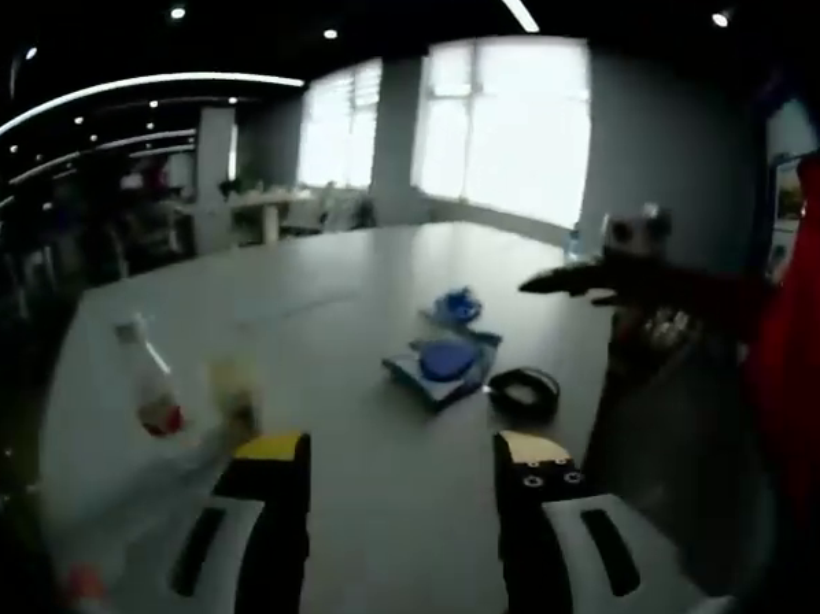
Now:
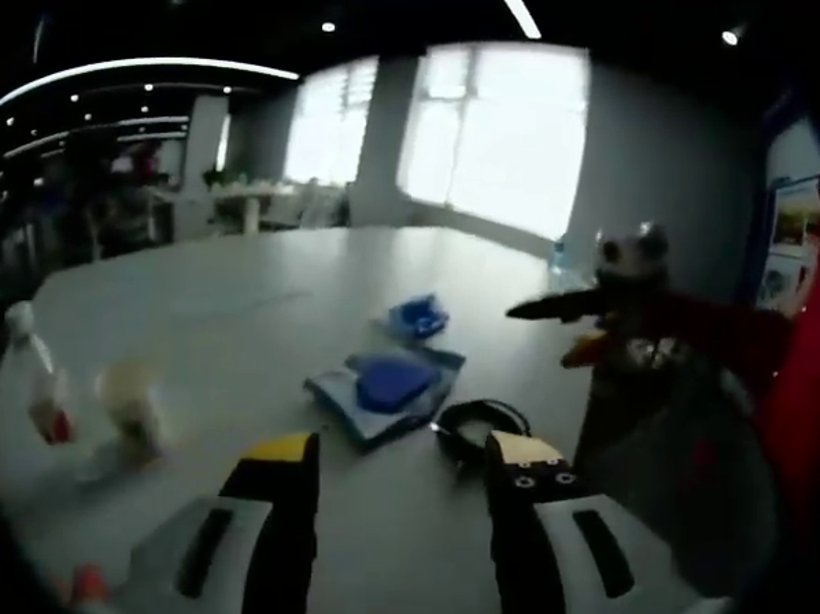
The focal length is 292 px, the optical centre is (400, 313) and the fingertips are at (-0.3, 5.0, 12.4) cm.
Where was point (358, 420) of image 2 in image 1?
[427, 387]
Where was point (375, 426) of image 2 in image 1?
[441, 391]
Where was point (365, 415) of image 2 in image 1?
[431, 384]
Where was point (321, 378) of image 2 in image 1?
[394, 358]
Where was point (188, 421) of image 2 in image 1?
[281, 405]
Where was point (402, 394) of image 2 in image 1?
[456, 367]
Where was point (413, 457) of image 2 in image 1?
[472, 413]
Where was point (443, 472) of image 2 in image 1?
[497, 423]
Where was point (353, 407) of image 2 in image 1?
[421, 378]
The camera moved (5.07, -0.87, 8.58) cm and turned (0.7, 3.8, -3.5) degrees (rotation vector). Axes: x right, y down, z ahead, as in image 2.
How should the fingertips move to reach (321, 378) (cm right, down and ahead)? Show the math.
Same point in image 1: (394, 358)
Lens distortion: small
Without the rotation = (394, 358) rotated by (-0.7, -3.8, 3.5) degrees = (372, 361)
Shift in x = 372 - 321 = 51 px
Pixels from centre = 372 - 400 = -28 px
Depth = (focal length * move right - pixels from centre * move ahead) / shift = (292 * 5.07 - (-28) * 8.58) / 51 = (1480.44 - (-240.24)) / 51 = 1720.68 / 51 = 33.7 cm
Right of the camera ≈ -9.5 cm
Down from the camera ≈ 7.9 cm
From the fingertips = (right, down, depth) - fingertips = (-9.5, 7.9, 33.7) - (-0.3, 5.0, 12.4) = (-9.2, 2.9, 21.3) cm
If I closed now, would that point be between the fingertips? no
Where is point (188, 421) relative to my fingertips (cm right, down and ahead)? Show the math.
Same point in image 1: (281, 405)
Lens distortion: too large to triangulate
Depth ≈ 24.1 cm
Right of the camera ≈ -23.2 cm
Down from the camera ≈ 11.9 cm
From the fingertips = (right, down, depth) - fingertips = (-23.2, 11.9, 24.1) - (-0.3, 5.0, 12.4) = (-22.9, 6.9, 11.7) cm
If I closed now, would that point be between the fingertips? no
